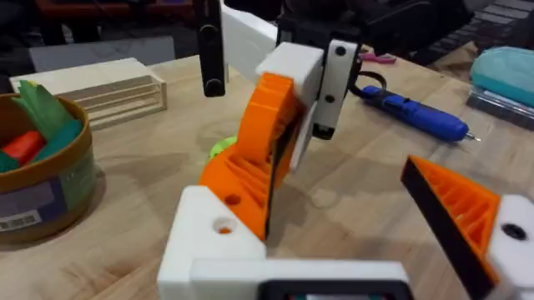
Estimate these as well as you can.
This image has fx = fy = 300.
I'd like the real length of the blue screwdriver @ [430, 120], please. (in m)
0.22

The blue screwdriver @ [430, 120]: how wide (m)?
0.04

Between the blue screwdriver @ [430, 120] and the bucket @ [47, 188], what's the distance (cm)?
58

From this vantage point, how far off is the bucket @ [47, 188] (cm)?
27

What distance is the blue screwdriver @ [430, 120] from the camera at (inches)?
22

